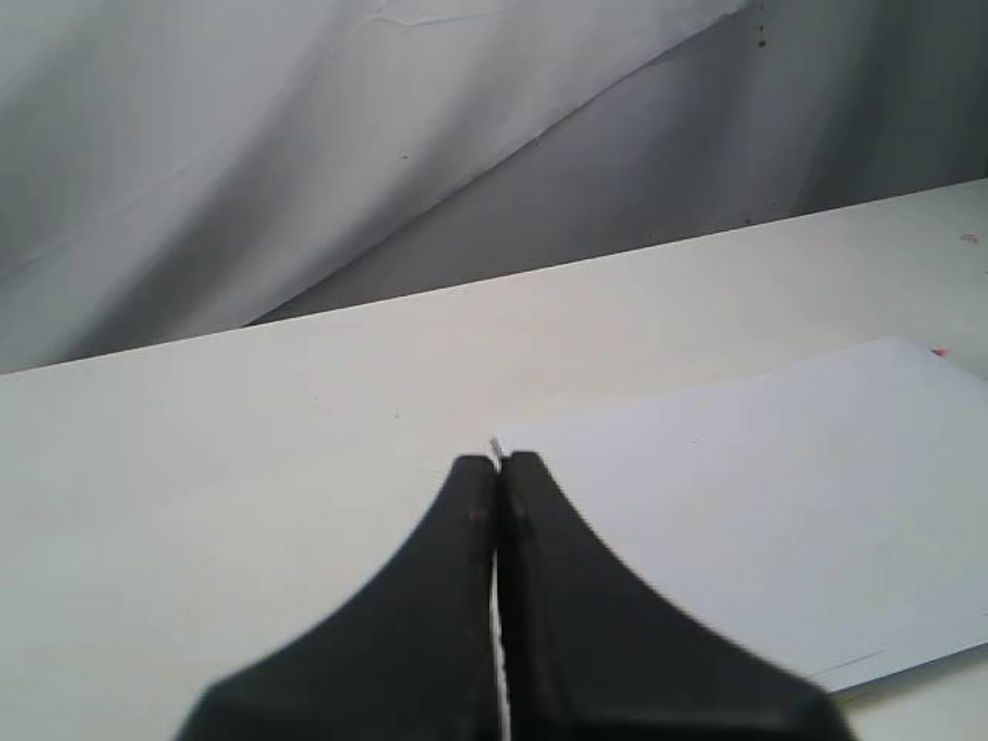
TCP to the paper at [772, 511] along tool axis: 0.246 m.
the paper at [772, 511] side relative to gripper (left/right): Right.
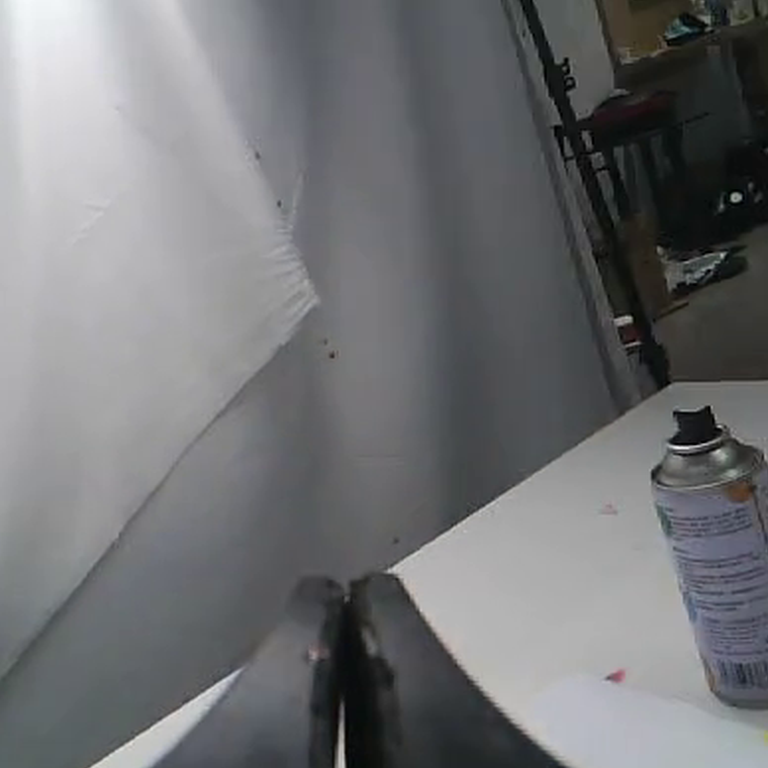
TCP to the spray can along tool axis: 0.345 m.
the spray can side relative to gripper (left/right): Right.
